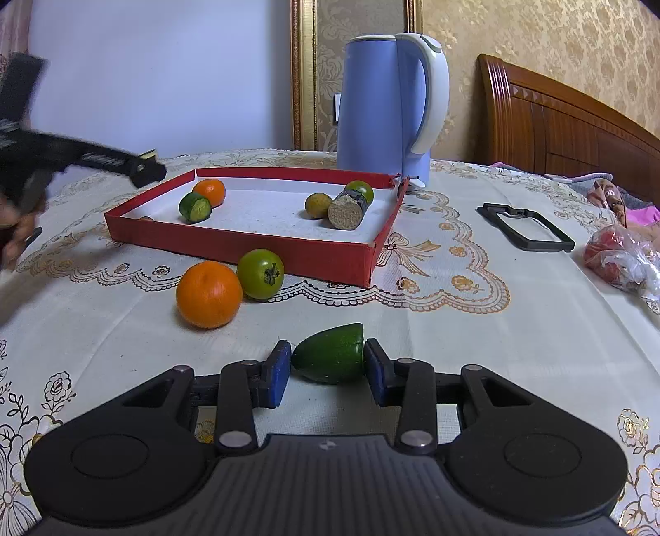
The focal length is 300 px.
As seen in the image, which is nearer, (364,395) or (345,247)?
(364,395)

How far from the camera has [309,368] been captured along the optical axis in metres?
0.133

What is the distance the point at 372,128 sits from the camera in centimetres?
38.7

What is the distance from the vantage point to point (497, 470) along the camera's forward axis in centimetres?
4.2

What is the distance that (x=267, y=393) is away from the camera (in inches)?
3.59

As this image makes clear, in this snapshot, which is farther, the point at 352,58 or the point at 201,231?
the point at 352,58

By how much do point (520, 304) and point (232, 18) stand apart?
45.20 inches

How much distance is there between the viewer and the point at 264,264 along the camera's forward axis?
204 mm

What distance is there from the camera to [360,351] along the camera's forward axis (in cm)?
13.0

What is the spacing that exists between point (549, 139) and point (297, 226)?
1.114m

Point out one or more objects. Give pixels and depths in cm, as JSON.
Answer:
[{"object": "yellowish fruit", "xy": [317, 205], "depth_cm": 31.9}, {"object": "green pointed fruit", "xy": [330, 353], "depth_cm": 12.9}, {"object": "blue kettle", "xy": [391, 106], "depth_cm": 36.6}, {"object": "tray", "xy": [230, 243], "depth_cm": 24.0}, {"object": "green tomato", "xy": [260, 273], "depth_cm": 20.3}]

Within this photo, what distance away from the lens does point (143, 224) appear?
272 millimetres

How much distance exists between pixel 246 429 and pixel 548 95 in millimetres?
1342

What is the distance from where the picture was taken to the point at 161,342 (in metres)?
0.178

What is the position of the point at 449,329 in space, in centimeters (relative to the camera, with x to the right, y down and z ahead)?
(8.1, 3.6, 18.8)

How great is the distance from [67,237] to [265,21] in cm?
92.3

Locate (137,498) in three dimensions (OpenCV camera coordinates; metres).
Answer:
(-0.032, 0.038, 0.034)

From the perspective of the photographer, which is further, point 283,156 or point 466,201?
point 283,156
